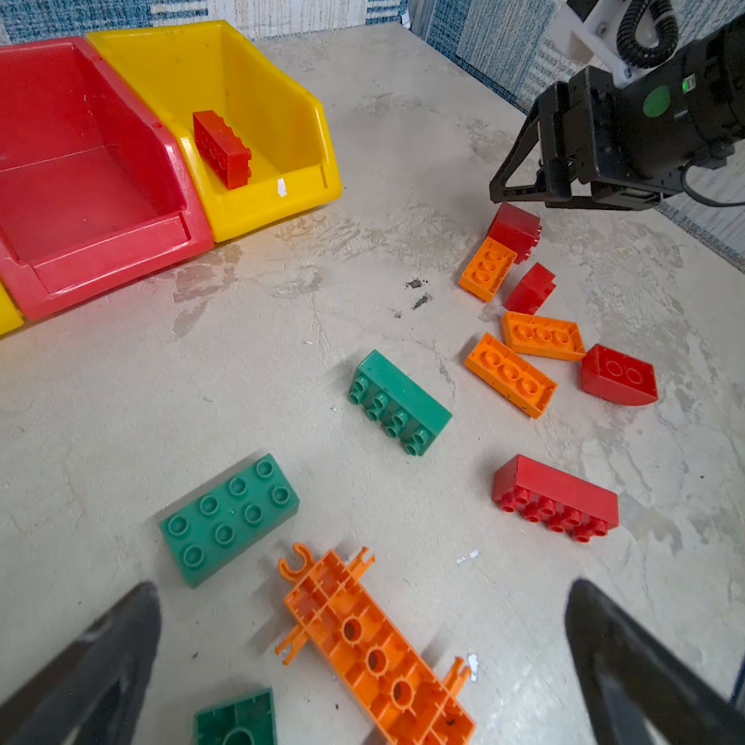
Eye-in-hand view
Q: what is distance of the orange brick at (515, 379) to the camera
Tell me briefly.
A: 308 mm.
Q: For a two-finger grasp, how wide is the green brick at (233, 516)? Tell me briefly.
A: Around 32 mm, I'd say.
Q: Camera distance of the green brick at (233, 516)? Tell me briefly.
A: About 216 mm.
Q: Can you tell how far the orange plate at (411, 704) is from the camera? Tell me briefly.
A: Its depth is about 188 mm.
